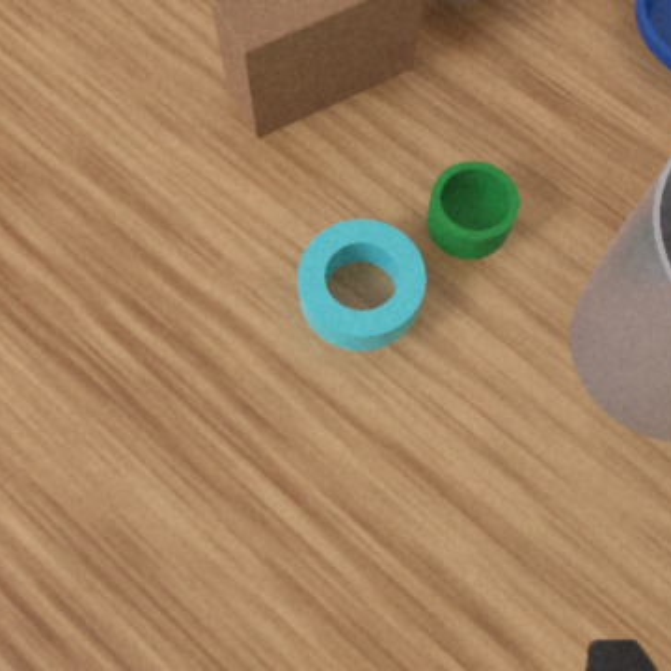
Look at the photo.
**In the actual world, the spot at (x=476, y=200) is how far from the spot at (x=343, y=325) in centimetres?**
roughly 9.3 centimetres

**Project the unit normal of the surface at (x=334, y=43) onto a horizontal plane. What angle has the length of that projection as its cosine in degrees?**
roughly 0°

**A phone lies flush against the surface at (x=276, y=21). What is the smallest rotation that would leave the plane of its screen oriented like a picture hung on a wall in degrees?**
roughly 90°

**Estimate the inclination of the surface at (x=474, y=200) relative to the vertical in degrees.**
roughly 89°

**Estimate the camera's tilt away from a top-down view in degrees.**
roughly 20°

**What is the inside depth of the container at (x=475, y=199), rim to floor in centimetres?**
roughly 1.7 centimetres

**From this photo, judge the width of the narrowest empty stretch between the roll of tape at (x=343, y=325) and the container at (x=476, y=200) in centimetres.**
roughly 1.5 centimetres

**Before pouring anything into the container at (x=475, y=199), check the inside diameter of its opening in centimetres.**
roughly 3.1 centimetres

